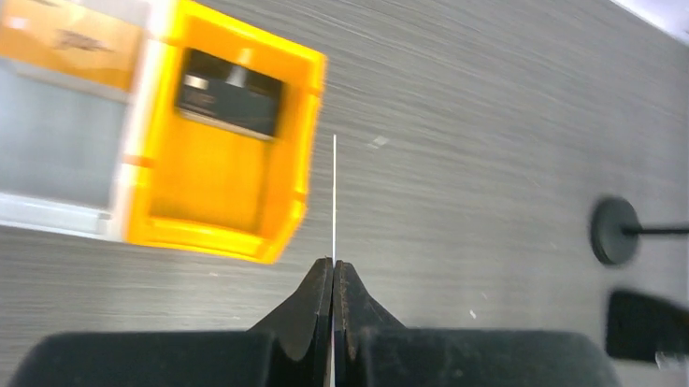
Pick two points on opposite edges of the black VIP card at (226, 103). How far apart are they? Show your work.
Real size: about 5.5 cm
Edges: (220, 127), (237, 67)
Size in the image = sqrt((237 - 220)^2 + (127 - 67)^2) = 62 px
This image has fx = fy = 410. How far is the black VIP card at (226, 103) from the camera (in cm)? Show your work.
Depth = focal length * real size / size in the image = 410 * 5.5 / 62 = 36.4 cm
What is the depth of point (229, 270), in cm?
37.1
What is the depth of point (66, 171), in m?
0.318
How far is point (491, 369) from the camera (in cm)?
3.2
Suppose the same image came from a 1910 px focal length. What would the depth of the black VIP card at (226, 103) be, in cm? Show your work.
Depth = focal length * real size / size in the image = 1910 * 5.5 / 62 = 169.4 cm
